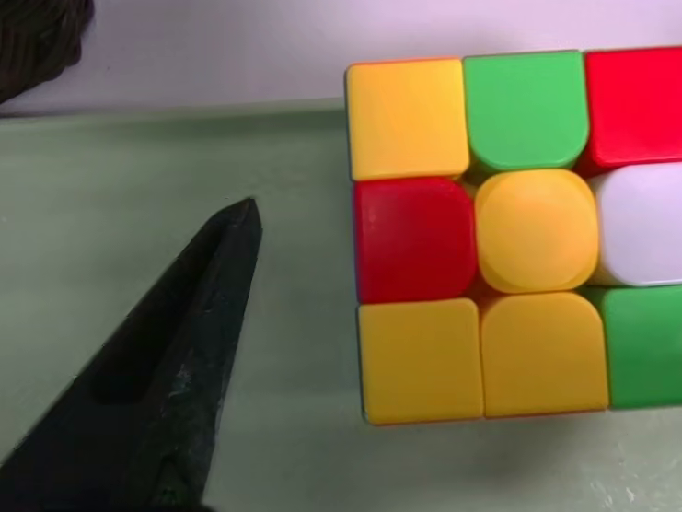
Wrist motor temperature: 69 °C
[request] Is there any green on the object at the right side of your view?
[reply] Yes, there is.
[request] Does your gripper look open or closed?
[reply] I can't tell; only one dark finger is clearly visible.
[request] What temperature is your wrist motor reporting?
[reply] 69 °C
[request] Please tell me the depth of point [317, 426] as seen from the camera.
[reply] 14.8 cm
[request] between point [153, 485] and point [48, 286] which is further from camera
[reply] point [48, 286]
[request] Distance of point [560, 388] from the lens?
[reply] 8.6 cm
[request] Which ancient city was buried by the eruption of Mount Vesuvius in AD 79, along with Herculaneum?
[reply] Pompeii
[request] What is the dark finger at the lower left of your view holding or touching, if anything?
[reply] Nothing that I can see.
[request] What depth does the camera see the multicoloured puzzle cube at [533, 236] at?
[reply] 8.7 cm
